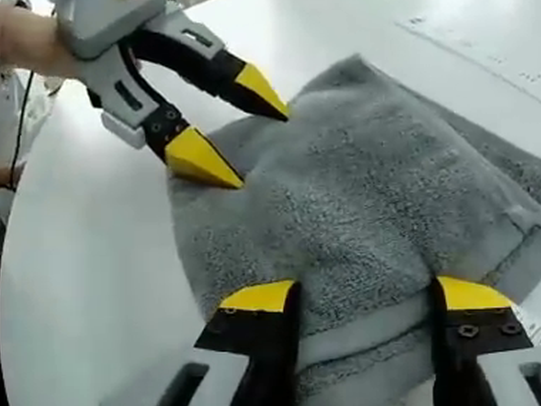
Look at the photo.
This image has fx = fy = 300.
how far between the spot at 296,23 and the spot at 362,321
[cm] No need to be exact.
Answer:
My estimate is 38 cm.
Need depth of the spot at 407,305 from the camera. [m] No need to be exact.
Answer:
Roughly 0.10 m.
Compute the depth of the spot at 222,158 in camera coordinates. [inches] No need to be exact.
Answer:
About 7 in.
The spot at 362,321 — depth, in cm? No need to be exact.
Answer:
Depth: 10 cm.
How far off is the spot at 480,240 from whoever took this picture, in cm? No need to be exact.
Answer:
Depth: 10 cm.
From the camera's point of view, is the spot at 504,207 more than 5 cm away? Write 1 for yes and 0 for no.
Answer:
1
